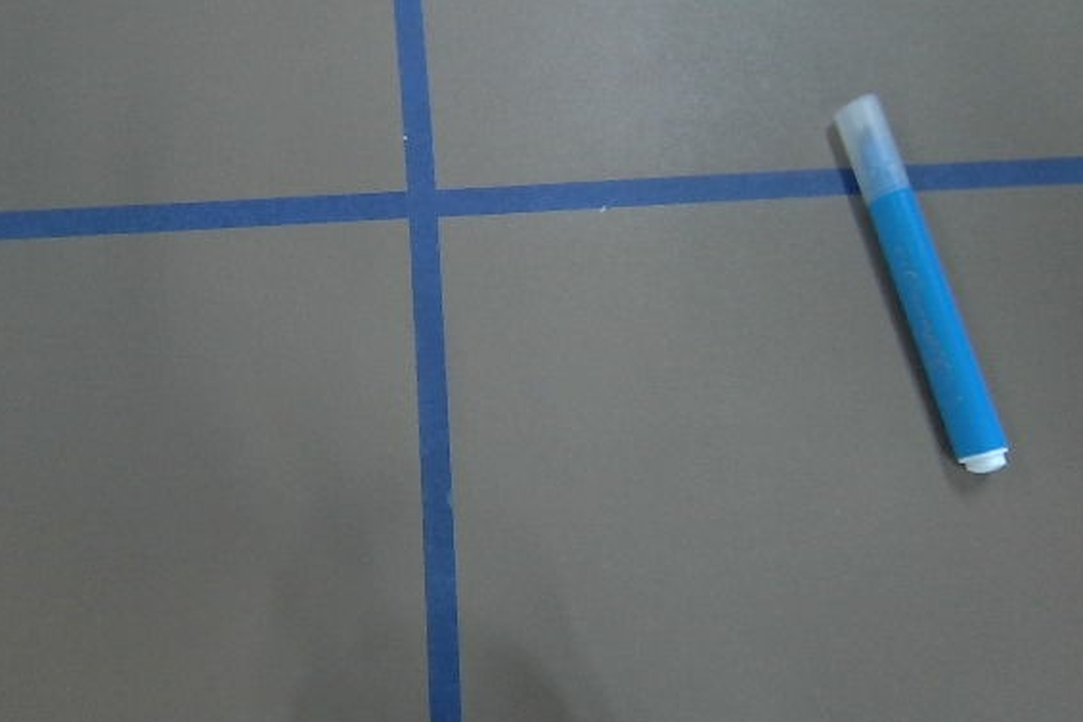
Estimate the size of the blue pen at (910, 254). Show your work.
True size ≈ 13.4 cm
Edges: (854, 99), (989, 472)
Apparent size = √((989 - 854)² + (472 - 99)²) = 397 px
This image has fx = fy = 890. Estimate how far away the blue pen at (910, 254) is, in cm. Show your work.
Distance from the camera = focal length × true size / apparent size = 890 × 13.4 / 397 = 30.0 cm
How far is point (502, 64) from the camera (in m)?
0.321
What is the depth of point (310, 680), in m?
0.280
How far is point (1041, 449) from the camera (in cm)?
30.0
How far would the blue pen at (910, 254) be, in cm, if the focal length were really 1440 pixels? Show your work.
Distance from the camera = focal length × true size / apparent size = 1440 × 13.4 / 397 = 48.6 cm
